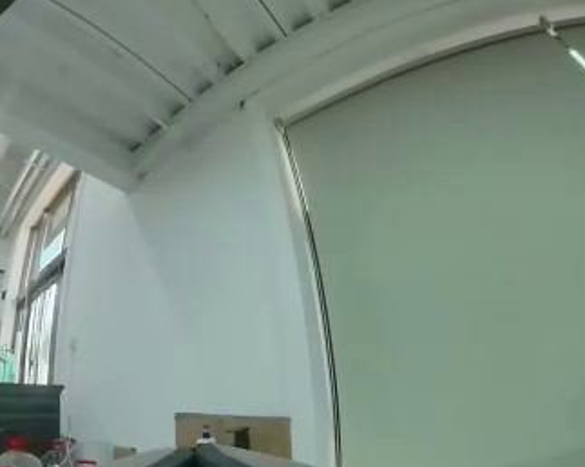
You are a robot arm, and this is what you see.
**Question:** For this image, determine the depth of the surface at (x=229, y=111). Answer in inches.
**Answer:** 67.2in

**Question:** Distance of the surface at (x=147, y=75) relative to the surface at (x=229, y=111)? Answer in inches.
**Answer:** 21.7in

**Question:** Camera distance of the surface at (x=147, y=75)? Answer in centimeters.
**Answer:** 150.5cm

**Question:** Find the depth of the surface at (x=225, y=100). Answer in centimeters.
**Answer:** 166.4cm

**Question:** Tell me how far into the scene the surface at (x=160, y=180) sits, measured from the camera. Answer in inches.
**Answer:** 70.9in

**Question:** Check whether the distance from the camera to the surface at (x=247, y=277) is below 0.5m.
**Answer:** No

